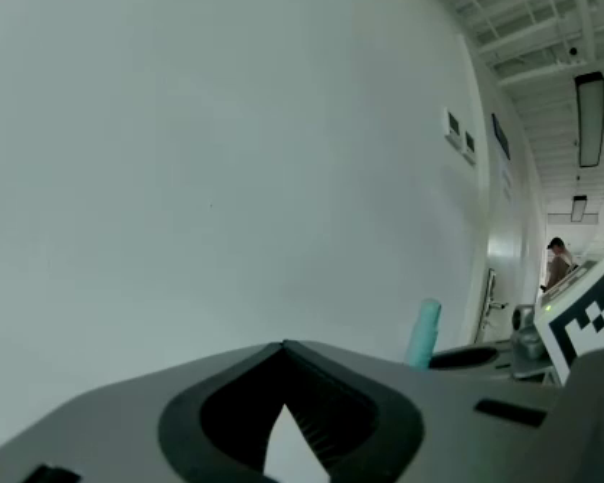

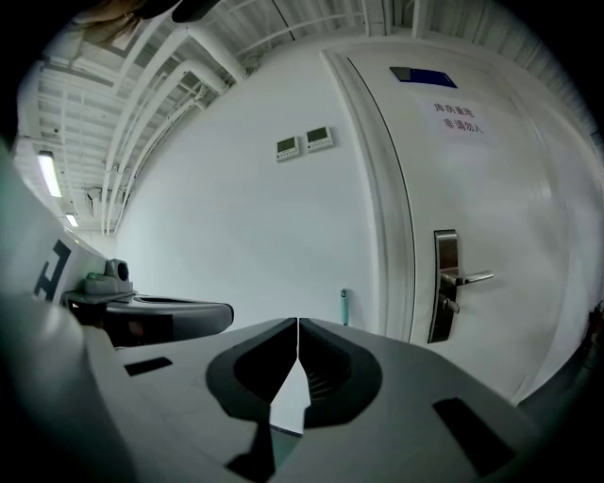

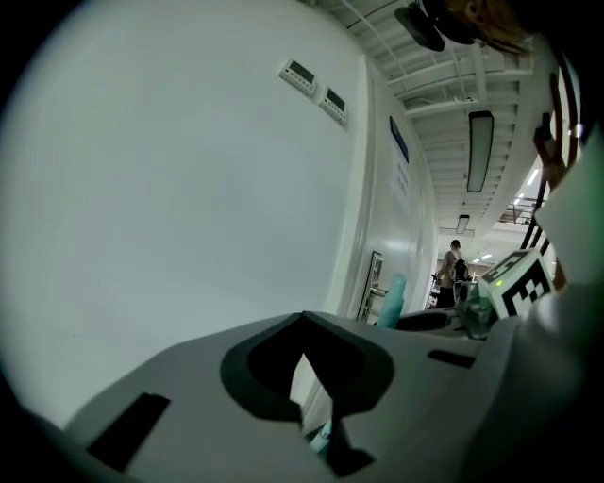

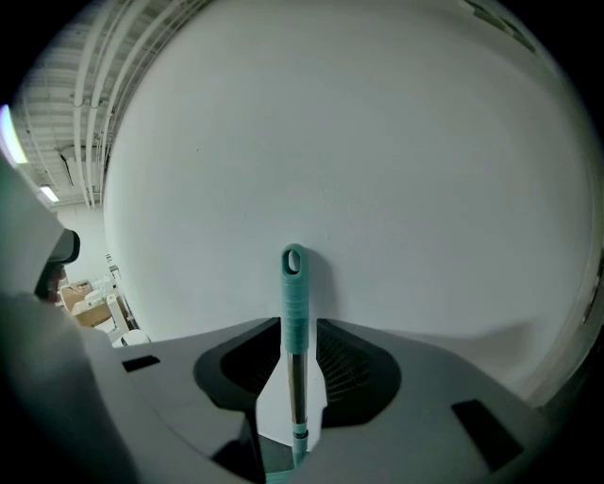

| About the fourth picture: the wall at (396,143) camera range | 84 millimeters |
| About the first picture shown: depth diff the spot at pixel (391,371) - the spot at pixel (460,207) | -452 millimeters |
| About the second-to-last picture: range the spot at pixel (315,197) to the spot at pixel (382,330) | 255 millimeters |
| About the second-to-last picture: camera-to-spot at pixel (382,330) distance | 71 millimeters |
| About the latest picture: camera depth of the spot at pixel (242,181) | 132 millimeters |
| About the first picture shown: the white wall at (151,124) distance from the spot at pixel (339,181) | 253 millimeters |
